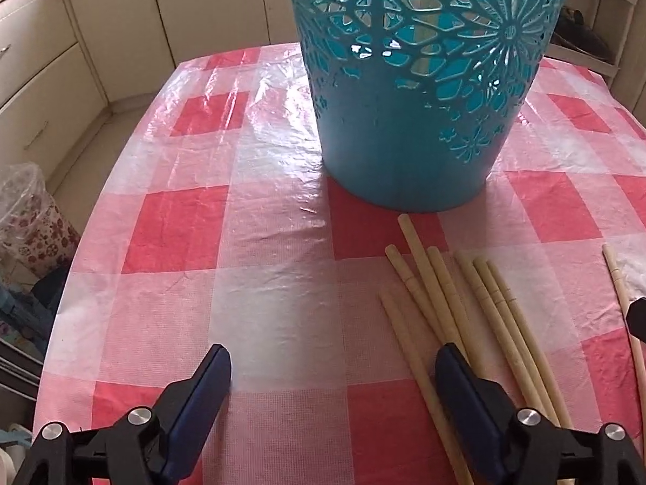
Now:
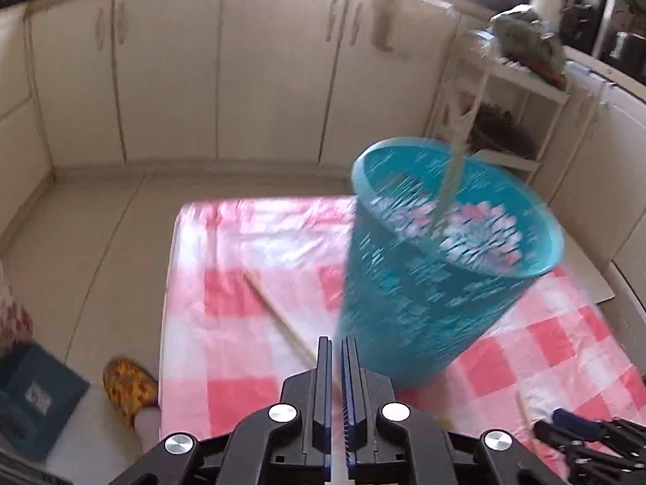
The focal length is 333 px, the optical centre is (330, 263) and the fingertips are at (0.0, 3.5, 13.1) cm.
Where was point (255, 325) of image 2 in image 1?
[225, 137]
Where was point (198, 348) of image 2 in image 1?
[150, 162]
